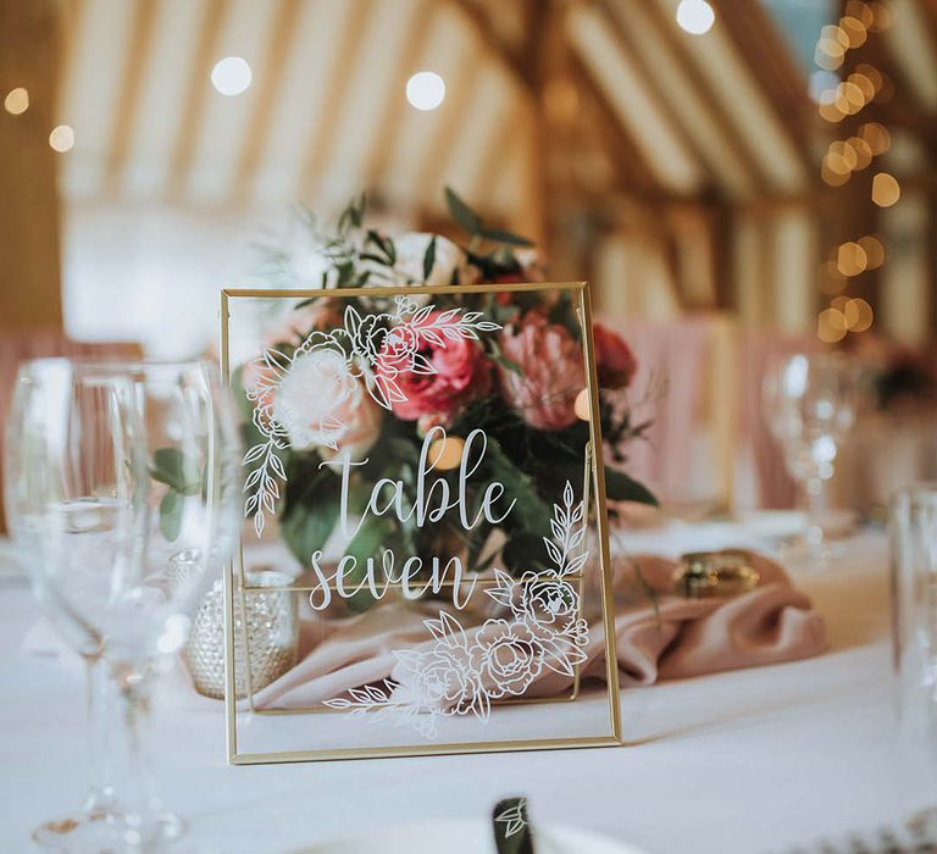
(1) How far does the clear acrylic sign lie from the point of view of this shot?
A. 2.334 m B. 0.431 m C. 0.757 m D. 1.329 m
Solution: C.
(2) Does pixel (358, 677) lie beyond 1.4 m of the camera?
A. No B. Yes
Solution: A.
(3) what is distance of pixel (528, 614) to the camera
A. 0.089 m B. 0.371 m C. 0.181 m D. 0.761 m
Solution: D.
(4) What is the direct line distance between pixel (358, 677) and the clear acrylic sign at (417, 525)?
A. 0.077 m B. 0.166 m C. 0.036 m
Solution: A.
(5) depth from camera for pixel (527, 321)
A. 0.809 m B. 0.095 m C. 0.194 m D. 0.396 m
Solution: A.
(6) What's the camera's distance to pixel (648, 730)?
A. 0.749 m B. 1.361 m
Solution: A.
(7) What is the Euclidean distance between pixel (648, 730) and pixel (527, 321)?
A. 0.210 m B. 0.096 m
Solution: A.
